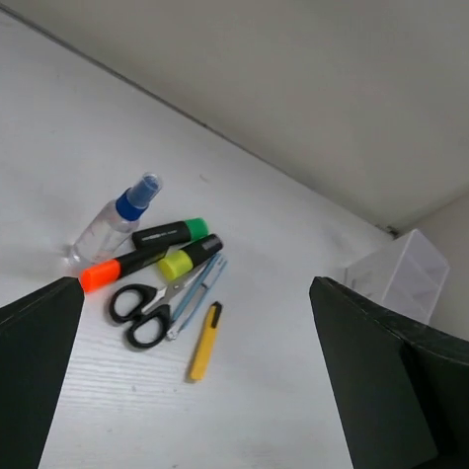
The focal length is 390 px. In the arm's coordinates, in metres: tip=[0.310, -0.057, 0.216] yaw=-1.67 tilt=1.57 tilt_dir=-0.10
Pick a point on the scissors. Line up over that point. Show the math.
Scissors: pixel (139, 309)
Spot straight below the gripper: (28, 410)
Error right in the picture ≈ 0.073 m
Error up in the picture ≈ 0.104 m
Picture right, in the arm's axes = (cos(yaw), sin(yaw)) = (cos(-1.67), sin(-1.67)) = (-0.099, -0.995)
Picture up, in the arm's axes = (-sin(yaw), cos(yaw)) = (0.995, -0.099)
Move = error right · picture right + error up · picture up = 0.073 · (-0.099, -0.995) + 0.104 · (0.995, -0.099) = (0.096, -0.083) m
Goal = tip + move = (0.310, -0.057) + (0.096, -0.083) = (0.406, -0.140) m
Distance to move = √(0.096² + (-0.083)²) = 0.127 m
Lined up before the move (within 0.02 m)? 0.127 ≥ 0.02, so no
